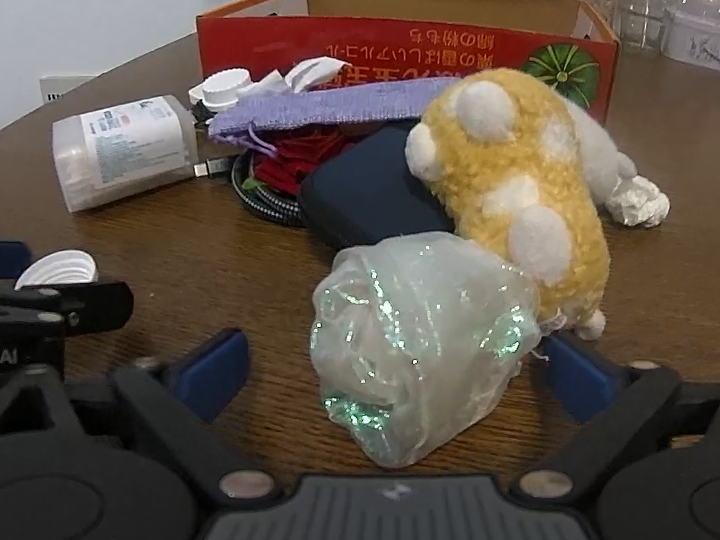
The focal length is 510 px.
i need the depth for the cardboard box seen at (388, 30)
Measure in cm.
34.8 cm
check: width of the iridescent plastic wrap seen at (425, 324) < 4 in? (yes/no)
yes
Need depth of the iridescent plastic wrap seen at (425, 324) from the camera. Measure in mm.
120 mm
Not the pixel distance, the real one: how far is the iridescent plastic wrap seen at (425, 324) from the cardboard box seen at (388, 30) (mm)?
277 mm
